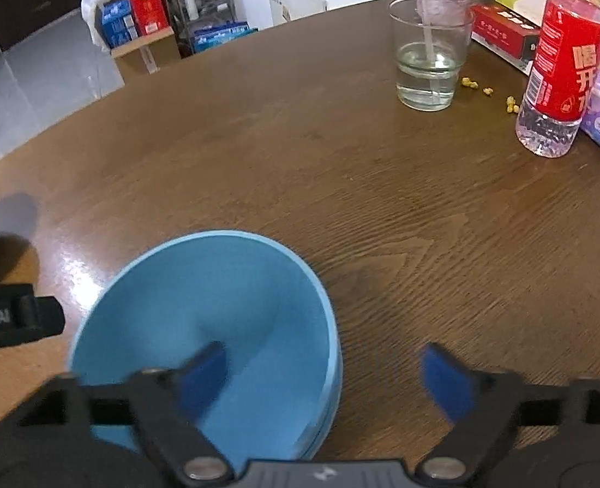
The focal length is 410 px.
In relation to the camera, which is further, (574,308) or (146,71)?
(146,71)

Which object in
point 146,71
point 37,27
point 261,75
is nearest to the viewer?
point 261,75

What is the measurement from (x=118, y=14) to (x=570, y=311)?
189.8cm

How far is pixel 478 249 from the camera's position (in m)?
0.290

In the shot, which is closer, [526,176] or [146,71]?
[526,176]

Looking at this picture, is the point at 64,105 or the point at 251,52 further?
the point at 64,105

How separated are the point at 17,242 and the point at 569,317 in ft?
1.724

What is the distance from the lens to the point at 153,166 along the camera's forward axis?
0.396m

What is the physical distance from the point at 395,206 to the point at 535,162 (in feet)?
0.509

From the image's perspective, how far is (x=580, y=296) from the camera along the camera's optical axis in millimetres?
253

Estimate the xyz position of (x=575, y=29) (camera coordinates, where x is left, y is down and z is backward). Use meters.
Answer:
(-0.209, -0.169, -0.227)

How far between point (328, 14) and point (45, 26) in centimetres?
441.4

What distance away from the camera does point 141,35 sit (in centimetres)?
152.9

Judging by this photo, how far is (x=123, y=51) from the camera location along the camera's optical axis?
1501 millimetres

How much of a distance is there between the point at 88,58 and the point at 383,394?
3108 mm

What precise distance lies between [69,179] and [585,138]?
58.1 centimetres

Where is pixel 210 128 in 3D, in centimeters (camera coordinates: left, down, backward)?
(9.8, -12.4, -41.9)

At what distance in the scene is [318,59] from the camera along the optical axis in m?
0.479

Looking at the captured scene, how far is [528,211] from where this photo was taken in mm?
304

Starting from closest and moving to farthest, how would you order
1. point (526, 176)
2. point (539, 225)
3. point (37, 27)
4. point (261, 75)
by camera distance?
1. point (539, 225)
2. point (526, 176)
3. point (261, 75)
4. point (37, 27)

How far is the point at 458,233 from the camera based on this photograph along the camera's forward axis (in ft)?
0.988

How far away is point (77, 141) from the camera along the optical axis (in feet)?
1.492

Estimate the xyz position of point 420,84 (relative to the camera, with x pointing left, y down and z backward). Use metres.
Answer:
(-0.118, -0.161, -0.370)
